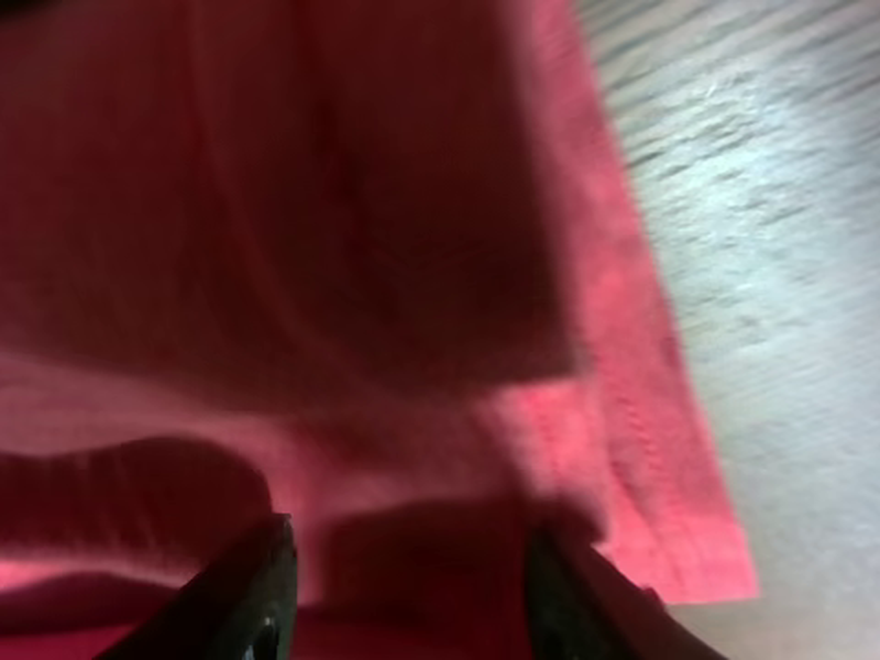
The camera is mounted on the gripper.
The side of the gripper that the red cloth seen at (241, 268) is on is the left.
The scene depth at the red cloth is seven centimetres.
